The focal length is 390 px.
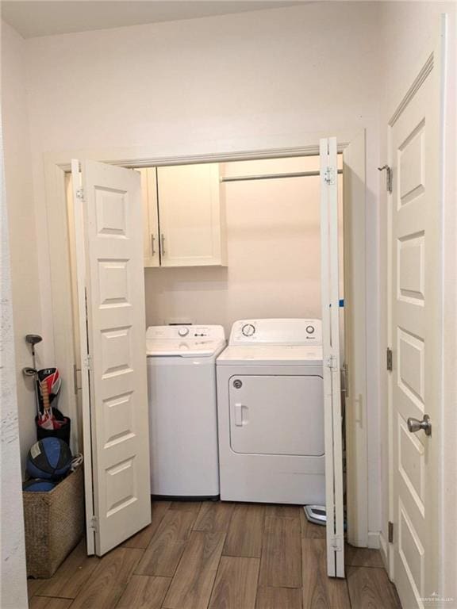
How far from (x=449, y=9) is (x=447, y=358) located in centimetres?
91

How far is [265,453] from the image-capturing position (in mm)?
2395

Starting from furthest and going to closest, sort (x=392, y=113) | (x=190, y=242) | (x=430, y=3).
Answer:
(x=190, y=242) → (x=392, y=113) → (x=430, y=3)

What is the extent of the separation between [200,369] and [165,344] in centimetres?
46

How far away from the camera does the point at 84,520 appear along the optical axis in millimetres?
2154

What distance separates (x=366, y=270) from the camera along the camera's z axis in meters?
1.97

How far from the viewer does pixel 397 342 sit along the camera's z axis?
1.61 meters

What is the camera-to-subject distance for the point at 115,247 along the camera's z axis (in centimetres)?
203

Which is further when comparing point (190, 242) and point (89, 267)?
point (190, 242)

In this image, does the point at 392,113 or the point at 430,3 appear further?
the point at 392,113

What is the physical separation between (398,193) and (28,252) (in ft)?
6.31

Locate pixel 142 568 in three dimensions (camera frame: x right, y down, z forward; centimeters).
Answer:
(-42, 128, 189)

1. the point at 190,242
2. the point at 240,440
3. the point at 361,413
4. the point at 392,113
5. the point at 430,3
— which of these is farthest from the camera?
the point at 190,242

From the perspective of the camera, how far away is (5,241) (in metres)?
0.89

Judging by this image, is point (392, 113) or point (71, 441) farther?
point (71, 441)

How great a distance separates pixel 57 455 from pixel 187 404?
2.55ft

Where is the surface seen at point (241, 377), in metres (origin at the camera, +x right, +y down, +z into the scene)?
(0.08, 0.44, 2.40)

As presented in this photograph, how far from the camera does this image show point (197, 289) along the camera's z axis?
10.5ft

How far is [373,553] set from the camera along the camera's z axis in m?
1.97

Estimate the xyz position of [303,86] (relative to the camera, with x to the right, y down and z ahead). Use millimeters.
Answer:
(382, -1109, 1991)

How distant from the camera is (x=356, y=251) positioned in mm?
1962

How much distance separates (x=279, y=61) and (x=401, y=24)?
664 millimetres

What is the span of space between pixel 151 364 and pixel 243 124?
1.50 m
